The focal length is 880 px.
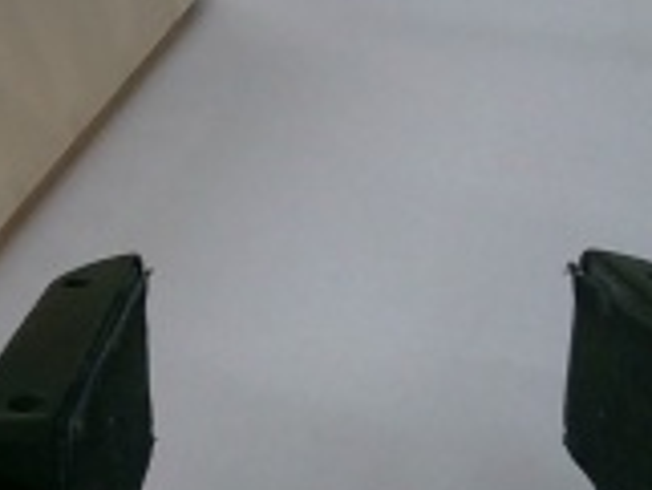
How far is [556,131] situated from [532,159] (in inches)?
0.44

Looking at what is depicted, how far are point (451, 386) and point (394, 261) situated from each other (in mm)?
34

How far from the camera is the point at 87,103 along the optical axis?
231mm

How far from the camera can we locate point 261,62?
251 mm

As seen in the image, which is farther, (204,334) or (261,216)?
(261,216)

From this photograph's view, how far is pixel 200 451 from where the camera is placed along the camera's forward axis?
0.17 meters

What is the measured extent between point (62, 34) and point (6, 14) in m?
0.02

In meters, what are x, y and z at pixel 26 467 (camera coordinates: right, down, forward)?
(-0.022, 0.017, 0.064)

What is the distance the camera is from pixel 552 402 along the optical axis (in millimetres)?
168

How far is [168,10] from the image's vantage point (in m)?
0.25

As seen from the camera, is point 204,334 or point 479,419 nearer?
point 479,419

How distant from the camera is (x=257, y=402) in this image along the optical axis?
177mm

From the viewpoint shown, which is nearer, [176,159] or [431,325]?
[431,325]

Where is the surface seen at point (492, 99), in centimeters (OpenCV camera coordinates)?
(4.2, -3.7, 22.7)

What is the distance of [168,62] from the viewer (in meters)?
0.26

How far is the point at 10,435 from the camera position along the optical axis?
6.4 cm

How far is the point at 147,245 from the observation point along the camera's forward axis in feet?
0.69

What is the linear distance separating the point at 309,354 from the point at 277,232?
3.6 cm

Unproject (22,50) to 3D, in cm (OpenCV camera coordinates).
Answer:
(-7.1, -4.6, 20.3)

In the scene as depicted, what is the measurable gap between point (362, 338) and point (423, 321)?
0.01 metres

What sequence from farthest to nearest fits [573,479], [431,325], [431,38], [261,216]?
[431,38]
[261,216]
[431,325]
[573,479]

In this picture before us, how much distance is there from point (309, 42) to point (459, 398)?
124mm

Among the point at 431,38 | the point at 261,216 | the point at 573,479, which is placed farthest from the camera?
the point at 431,38
